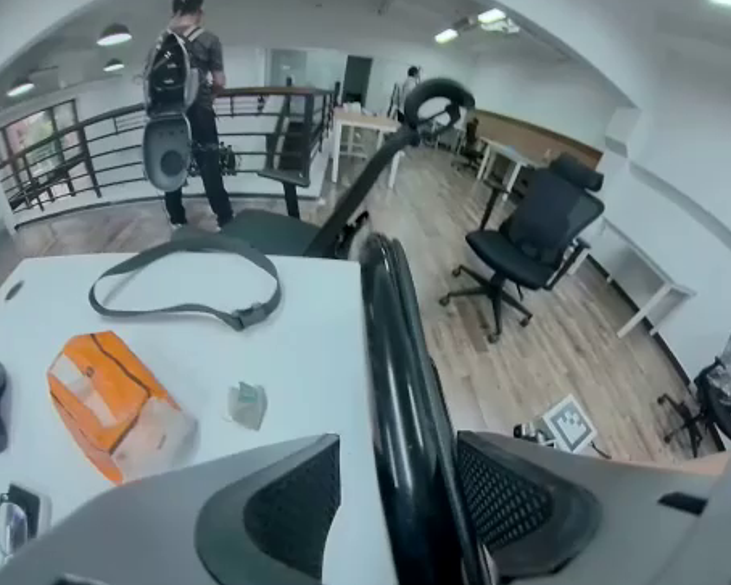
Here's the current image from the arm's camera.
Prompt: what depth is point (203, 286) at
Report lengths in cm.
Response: about 34.0 centimeters

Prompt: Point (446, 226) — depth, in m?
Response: about 2.413 meters

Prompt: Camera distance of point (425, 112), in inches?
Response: about 19.8 inches

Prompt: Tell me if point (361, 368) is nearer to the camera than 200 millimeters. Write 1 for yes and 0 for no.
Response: 0

